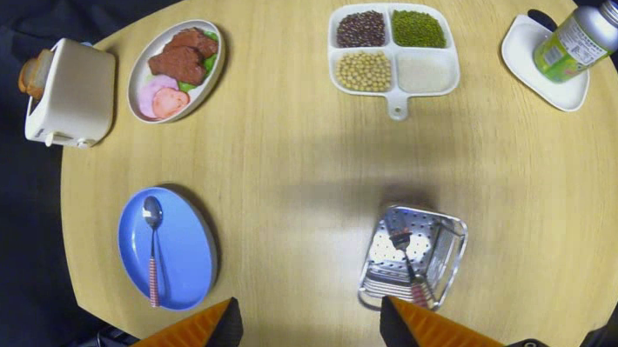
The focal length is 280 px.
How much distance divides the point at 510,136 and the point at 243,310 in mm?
436

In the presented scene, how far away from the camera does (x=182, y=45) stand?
394mm

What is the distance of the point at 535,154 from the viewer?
0.858 feet

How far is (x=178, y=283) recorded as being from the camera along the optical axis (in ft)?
1.252

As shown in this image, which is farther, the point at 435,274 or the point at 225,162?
the point at 225,162

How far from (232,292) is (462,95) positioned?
16.61 inches

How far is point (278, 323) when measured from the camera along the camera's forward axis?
0.334 metres

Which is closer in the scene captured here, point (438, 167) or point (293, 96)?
point (438, 167)

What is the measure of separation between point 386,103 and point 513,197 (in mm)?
198

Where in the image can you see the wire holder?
(414,258)

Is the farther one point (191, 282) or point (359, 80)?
point (191, 282)

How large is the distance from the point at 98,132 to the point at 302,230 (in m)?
0.445

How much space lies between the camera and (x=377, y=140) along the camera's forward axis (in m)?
0.321

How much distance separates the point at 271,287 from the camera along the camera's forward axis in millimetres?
342

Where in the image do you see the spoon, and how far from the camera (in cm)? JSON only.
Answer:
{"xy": [152, 248], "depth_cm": 38.4}

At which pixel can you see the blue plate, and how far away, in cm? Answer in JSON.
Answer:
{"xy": [188, 248], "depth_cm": 37.7}

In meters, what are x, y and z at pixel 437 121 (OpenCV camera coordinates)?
(0.148, -0.071, 0.302)

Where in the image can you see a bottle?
(578, 43)

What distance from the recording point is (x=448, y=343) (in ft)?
0.260

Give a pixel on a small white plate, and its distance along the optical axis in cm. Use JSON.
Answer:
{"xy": [527, 61], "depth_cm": 26.0}

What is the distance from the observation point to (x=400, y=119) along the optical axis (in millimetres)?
314

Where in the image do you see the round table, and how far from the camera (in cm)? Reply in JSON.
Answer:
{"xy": [284, 152], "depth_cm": 35.4}

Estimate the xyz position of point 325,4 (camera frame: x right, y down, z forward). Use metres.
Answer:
(0.024, -0.292, 0.358)
